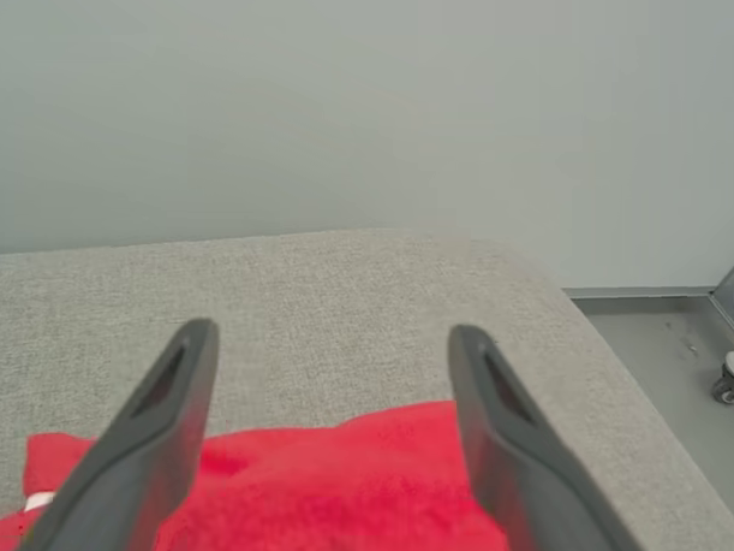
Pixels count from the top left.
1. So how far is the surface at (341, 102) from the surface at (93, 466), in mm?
518
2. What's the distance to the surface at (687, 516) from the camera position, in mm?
244
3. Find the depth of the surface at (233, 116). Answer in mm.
538
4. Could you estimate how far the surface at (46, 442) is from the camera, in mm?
191
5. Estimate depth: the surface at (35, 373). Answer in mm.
234
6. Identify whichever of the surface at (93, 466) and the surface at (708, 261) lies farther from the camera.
surface at (708, 261)
